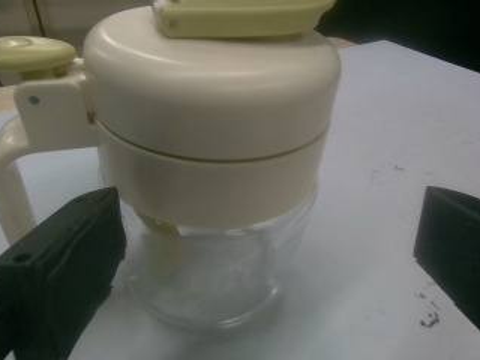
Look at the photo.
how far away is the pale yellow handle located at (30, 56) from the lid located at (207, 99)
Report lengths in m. About 0.047 m
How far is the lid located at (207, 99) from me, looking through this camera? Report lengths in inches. About 3.0 in
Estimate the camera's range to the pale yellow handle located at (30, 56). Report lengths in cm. About 8.1 cm
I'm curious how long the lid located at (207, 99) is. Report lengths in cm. About 6.7 cm
